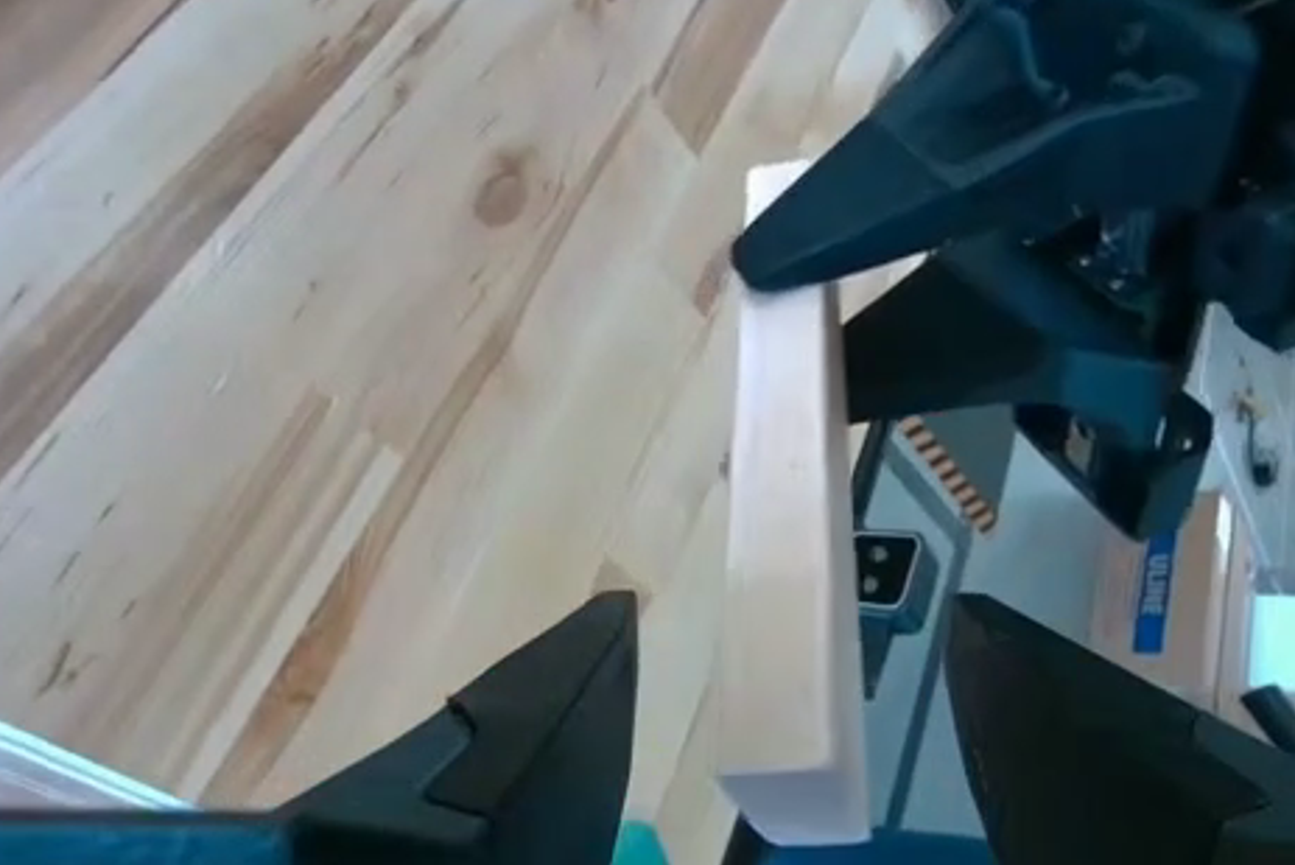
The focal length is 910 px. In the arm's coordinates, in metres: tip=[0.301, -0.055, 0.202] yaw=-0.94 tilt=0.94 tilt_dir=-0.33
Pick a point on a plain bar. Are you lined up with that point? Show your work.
Plain bar: at (778, 541)
Spot straight below the gripper: (784, 639)
Error right in the picture ≈ 0.008 m
Error up in the picture ≈ 0.013 m
Picture right, in the arm's axes = (cos(yaw), sin(yaw)) = (cos(-0.94), sin(-0.94)) = (0.590, -0.808)
Picture up, in the arm's axes = (-sin(yaw), cos(yaw)) = (0.808, 0.590)
Move = error right × picture right + error up × picture up = 0.008 × (0.590, -0.808) + 0.013 × (0.808, 0.590) = (0.015, 0.001) m
New position = tip + move = (0.301, -0.055) + (0.015, 0.001) = (0.316, -0.054) m
Distance to move = √(0.015² + 0.001²) = 0.015 m
Lined up (within 0.02 m)? 0.015 < 0.02, so yes
